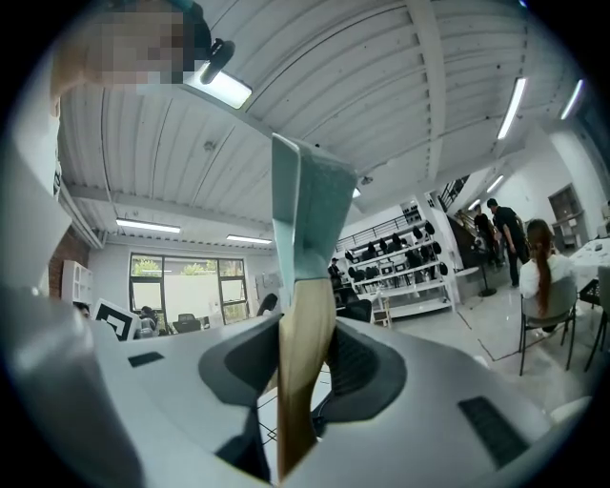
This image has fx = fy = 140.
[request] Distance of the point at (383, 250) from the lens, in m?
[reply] About 2.798 m.
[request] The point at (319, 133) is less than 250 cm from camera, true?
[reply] Yes
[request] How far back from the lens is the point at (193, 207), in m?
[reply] The depth is 2.188 m.
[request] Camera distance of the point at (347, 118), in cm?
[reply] It's roughly 133.4 cm from the lens.
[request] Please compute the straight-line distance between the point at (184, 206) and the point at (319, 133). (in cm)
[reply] I'd say 251.2 cm.
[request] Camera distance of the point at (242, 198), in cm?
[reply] 236.3 cm or so.
